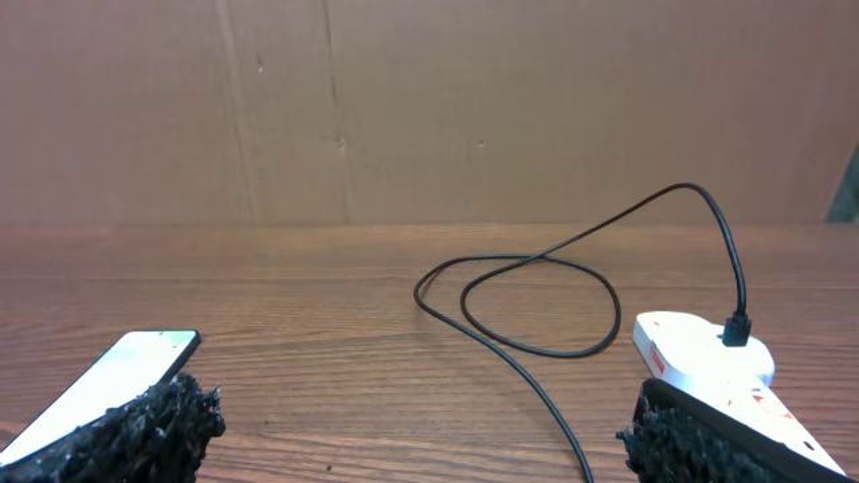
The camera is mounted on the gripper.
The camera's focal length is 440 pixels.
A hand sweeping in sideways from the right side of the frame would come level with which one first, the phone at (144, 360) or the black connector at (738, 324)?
the black connector
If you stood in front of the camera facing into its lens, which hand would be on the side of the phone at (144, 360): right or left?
right
